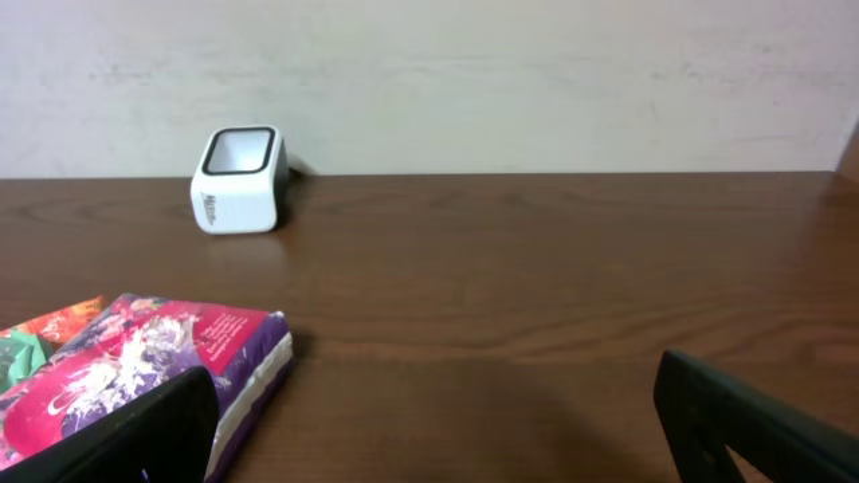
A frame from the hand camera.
Is there more horizontal room between the teal packet @ (x=24, y=349) and the right edge of the photo than between it and the left edge?
yes
For the teal packet @ (x=24, y=349) and the white barcode scanner to be equally far from the camera by moving only the teal packet @ (x=24, y=349), should the teal packet @ (x=24, y=349) go toward the camera or away from the camera?
away from the camera
Pushing a blind up over this picture from the bottom, which disappears first: the teal packet @ (x=24, y=349) or the white barcode scanner?
the teal packet
Sweeping the white barcode scanner closer to the small orange packet @ (x=58, y=326): fingers go on which side of the white barcode scanner, left or right, in the camera view?
right
Which edge should a side-to-side scan start from, left or right, if the white barcode scanner is meant to come ahead of the small orange packet @ (x=58, y=326)?
right
Sorting items by how far they are from the camera, farthest first, does the teal packet @ (x=24, y=349) come after the white barcode scanner?
yes
